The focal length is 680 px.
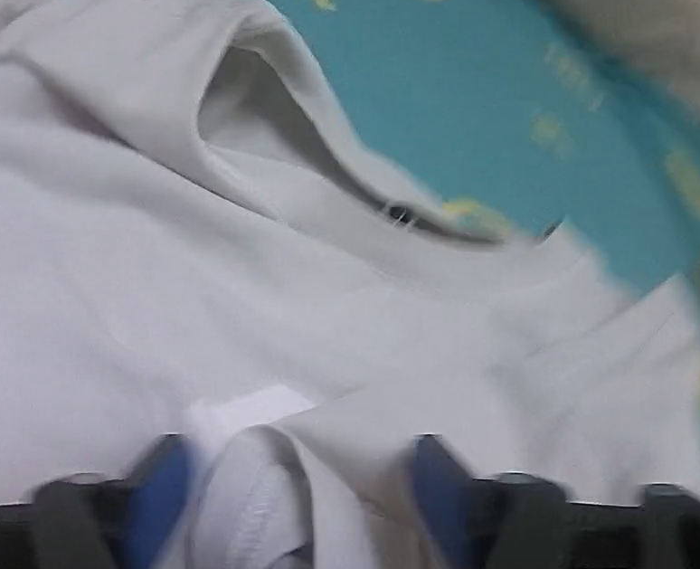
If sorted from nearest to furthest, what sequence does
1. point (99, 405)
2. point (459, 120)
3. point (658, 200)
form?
point (99, 405), point (459, 120), point (658, 200)

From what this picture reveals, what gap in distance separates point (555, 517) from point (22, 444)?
0.11 meters

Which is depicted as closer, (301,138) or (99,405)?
(99,405)

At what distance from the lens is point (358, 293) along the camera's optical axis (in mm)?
200

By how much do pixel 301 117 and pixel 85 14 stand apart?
8.0 centimetres

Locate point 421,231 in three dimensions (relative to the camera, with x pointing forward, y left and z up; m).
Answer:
(0.240, -0.026, 0.019)

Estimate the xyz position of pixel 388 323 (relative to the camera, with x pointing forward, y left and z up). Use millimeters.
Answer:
(200, -11, -12)

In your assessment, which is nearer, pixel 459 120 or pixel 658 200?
pixel 459 120

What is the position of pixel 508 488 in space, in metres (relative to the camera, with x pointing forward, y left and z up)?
(0.105, -0.026, -0.033)

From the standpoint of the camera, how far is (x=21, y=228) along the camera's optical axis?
158mm

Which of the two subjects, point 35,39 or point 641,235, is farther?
point 641,235

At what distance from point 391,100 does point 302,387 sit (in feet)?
0.62

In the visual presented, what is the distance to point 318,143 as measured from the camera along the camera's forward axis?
0.23m

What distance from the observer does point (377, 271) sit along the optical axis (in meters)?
0.21

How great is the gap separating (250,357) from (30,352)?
0.06 metres

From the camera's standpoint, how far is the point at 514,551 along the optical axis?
0.267 feet

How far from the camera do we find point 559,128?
1.323 ft

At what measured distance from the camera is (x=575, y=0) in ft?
2.24

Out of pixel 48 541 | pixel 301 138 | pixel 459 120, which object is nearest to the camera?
pixel 48 541

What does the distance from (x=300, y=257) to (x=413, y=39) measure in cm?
24.1

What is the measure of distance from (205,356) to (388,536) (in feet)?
0.20

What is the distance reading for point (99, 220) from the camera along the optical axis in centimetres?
17.0

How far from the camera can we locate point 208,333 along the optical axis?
0.17 metres
